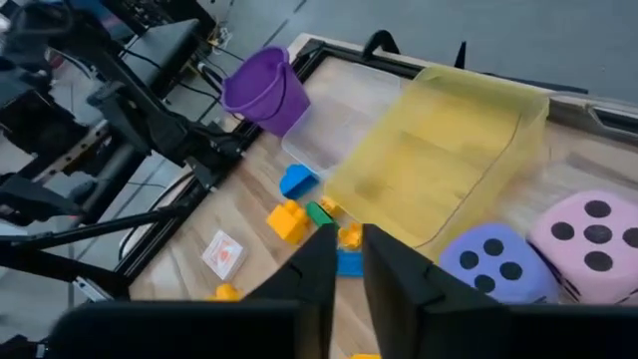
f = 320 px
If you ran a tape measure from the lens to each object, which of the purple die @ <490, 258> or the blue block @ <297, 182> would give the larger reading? the blue block
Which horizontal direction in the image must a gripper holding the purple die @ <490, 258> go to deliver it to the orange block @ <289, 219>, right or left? left
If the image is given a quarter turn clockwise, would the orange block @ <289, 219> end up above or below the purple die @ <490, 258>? above
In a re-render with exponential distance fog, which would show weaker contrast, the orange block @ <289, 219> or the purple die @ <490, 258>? the orange block
